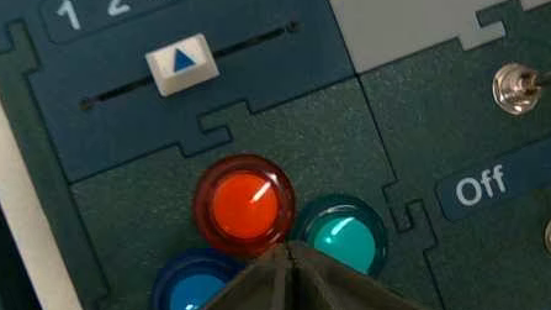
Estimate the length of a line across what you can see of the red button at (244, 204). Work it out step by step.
True size ≈ 3.2 cm
Edge pixels: (202, 236), (284, 174)
Apparent size = √((284 − 202)² + (236 − 174)²) = 103 px
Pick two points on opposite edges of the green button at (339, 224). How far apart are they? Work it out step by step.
True size ≈ 3.0 cm
Edge pixels: (305, 206), (386, 250)
Apparent size = √((386 − 305)² + (250 − 206)²) = 92 px
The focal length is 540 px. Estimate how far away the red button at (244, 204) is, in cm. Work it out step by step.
Distance from the camera = focal length × true size / apparent size = 540 × 3.2 / 103 = 16.8 cm
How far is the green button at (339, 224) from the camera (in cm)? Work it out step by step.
Distance from the camera = focal length × true size / apparent size = 540 × 3.0 / 92 = 17.6 cm
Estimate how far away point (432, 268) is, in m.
0.179
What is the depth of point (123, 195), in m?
0.170
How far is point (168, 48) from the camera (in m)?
0.157
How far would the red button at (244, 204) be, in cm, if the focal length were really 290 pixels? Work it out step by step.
Distance from the camera = focal length × true size / apparent size = 290 × 3.2 / 103 = 9.0 cm
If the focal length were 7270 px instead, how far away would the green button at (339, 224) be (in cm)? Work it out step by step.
Distance from the camera = focal length × true size / apparent size = 7270 × 3.0 / 92 = 237.1 cm
